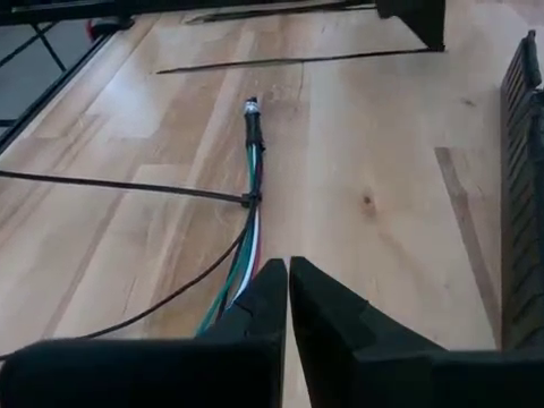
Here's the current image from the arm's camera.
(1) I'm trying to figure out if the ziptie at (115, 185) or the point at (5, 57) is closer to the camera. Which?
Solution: the ziptie at (115, 185)
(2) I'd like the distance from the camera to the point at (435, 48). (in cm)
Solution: 37.0 centimetres
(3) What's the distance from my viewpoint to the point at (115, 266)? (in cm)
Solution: 22.0 centimetres
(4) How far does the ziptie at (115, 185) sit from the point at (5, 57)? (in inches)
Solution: 121.5 inches
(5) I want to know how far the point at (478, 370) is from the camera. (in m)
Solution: 0.035 metres
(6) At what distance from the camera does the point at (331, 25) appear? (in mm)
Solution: 440 millimetres
